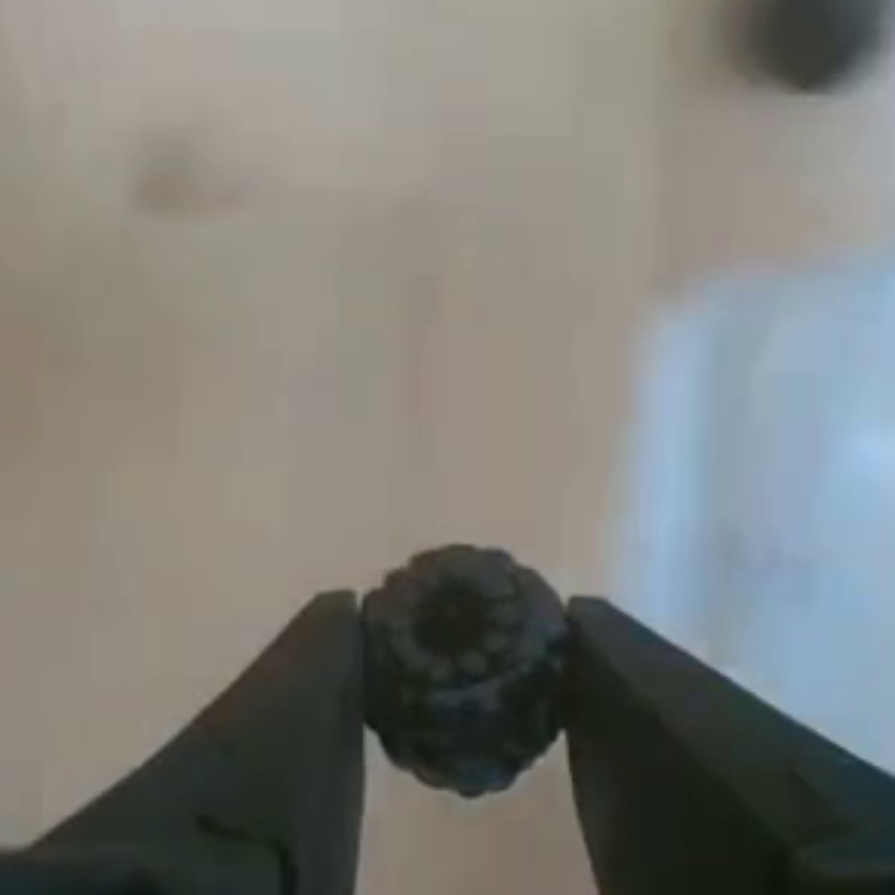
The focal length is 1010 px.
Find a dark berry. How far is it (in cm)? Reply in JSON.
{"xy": [465, 610], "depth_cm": 9.9}
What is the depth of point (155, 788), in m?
0.064
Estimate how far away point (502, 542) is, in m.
0.189
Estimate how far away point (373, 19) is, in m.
0.153
